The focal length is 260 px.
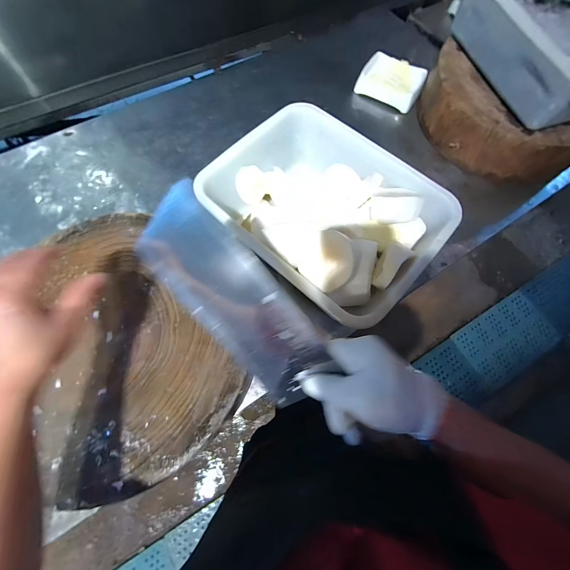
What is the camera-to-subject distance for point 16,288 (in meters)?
0.231

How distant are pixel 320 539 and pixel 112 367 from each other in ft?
1.079

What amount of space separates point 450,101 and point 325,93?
31.7 cm

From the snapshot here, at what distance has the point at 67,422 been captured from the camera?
0.339 metres

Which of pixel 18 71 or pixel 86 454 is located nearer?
pixel 86 454

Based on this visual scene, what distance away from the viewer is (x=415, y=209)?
0.448 metres

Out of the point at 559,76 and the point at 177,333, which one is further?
the point at 559,76

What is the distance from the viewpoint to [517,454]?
0.243m

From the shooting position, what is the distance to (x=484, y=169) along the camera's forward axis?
59.0 centimetres

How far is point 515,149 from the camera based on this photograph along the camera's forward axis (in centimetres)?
52.9

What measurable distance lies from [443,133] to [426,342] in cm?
90.5

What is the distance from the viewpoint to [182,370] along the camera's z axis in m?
0.364

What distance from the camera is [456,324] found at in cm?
122.1

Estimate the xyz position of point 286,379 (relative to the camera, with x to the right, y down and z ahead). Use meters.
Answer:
(0.002, 0.101, 0.278)

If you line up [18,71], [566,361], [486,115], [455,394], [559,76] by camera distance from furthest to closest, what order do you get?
[18,71]
[455,394]
[566,361]
[486,115]
[559,76]

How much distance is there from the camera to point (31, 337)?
23.4 cm

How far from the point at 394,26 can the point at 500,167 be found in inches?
22.60

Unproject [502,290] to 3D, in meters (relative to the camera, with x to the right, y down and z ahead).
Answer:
(1.032, 0.027, 1.242)

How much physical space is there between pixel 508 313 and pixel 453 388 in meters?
0.446

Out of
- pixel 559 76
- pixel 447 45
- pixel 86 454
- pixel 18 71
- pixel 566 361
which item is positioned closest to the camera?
pixel 86 454

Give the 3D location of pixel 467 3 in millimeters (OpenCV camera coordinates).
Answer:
(371, -573, 532)

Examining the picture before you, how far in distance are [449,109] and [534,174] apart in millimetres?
246

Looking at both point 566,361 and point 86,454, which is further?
point 566,361
